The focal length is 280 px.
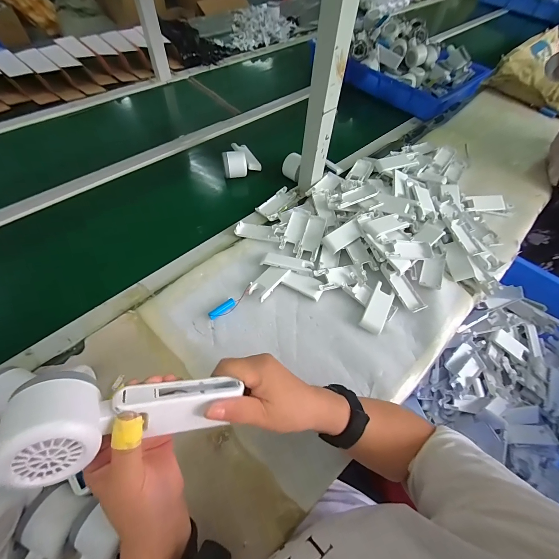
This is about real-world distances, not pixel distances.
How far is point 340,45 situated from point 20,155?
1062 millimetres

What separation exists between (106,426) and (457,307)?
0.56 metres

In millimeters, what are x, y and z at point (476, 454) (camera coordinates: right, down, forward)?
(204, 181, 288)

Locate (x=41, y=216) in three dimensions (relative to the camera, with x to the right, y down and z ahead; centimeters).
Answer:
(-64.7, -17.0, 75.7)

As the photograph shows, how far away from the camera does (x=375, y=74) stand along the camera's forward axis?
85.1cm

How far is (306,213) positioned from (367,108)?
78.8cm

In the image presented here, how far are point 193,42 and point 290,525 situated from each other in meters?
1.36

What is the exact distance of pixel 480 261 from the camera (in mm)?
553

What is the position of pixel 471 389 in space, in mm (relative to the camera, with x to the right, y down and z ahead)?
(401, 228, 581)

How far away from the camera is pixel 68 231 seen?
0.77 metres

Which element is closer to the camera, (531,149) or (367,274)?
(367,274)

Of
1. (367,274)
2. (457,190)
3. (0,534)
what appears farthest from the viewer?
(457,190)

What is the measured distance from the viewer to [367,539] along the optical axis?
0.788 ft

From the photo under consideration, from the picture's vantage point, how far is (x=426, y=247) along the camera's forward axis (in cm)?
53.4

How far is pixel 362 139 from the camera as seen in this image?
1179 millimetres

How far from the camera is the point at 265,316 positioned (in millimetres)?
491

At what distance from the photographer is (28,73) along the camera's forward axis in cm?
76.5

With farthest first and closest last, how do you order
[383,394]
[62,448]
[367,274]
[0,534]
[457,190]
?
[457,190]
[367,274]
[383,394]
[0,534]
[62,448]

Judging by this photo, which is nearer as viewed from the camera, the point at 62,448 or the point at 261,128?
the point at 62,448

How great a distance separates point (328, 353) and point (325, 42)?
1.590ft

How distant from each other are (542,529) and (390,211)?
0.51 metres

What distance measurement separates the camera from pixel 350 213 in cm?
60.4
